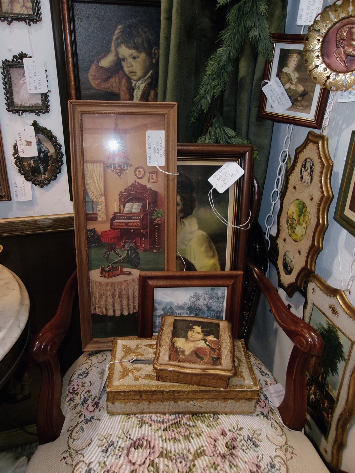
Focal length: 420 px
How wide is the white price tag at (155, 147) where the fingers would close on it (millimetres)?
approximately 34 millimetres

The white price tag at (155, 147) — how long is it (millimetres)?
approximately 68 millimetres

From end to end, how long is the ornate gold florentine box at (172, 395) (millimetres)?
approximately 256 millimetres

